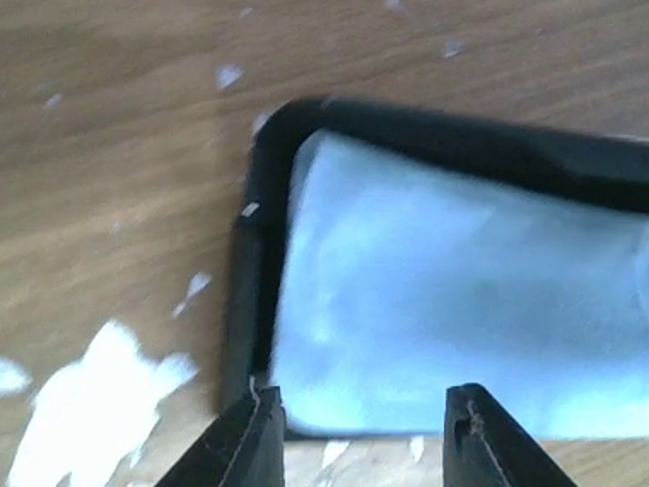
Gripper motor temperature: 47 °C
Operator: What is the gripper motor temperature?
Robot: The gripper motor temperature is 47 °C.
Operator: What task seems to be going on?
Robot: Possibly clearing up white scraps
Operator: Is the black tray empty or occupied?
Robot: Occupied
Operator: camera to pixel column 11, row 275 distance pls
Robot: Roughly 15.4 cm
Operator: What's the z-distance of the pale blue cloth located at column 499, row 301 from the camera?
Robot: Roughly 17.5 cm
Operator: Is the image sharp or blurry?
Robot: Somewhat blurry
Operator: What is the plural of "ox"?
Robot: Oxen
